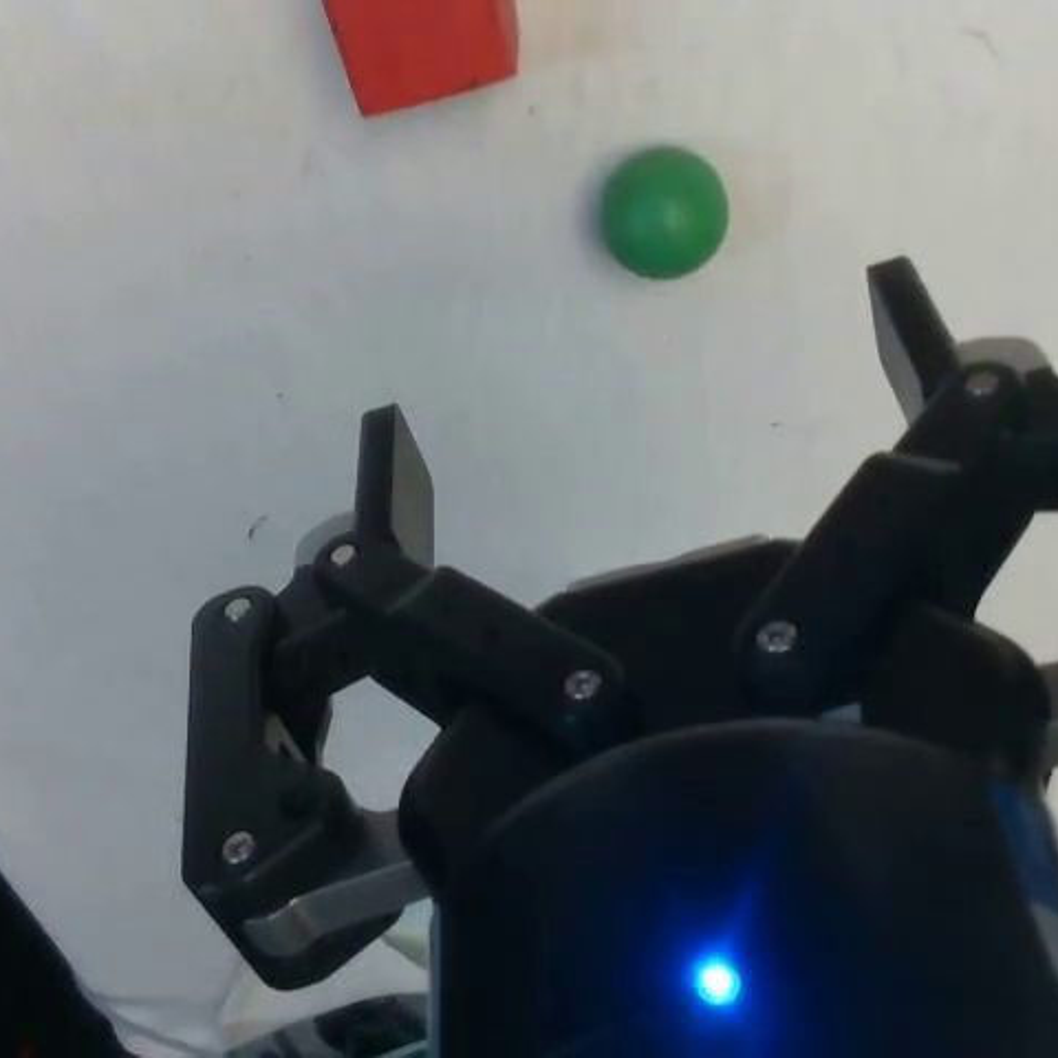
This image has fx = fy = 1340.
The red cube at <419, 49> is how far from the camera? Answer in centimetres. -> ~39.8 cm.
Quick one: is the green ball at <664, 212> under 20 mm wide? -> No.
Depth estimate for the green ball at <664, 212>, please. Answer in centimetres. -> ~44.3 cm.
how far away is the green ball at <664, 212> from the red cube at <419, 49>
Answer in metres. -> ~0.097 m.
